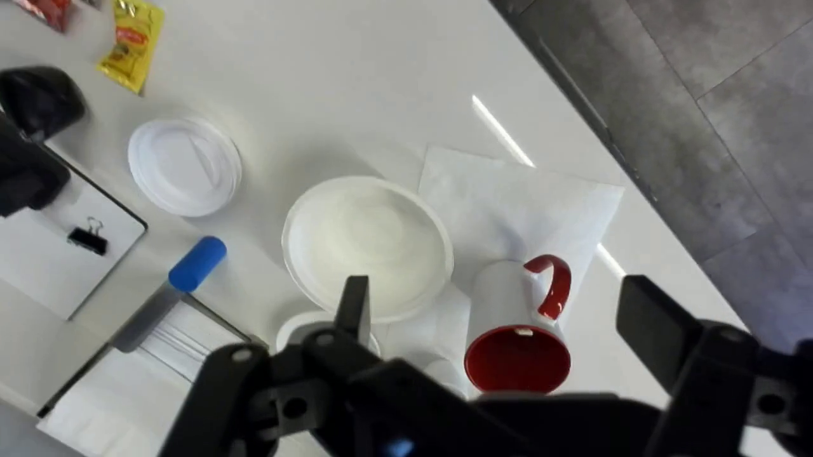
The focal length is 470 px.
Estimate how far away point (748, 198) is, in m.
1.297
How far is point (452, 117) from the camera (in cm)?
40.0
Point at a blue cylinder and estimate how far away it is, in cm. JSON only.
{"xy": [201, 259], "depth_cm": 45.4}
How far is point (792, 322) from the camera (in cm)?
148.1
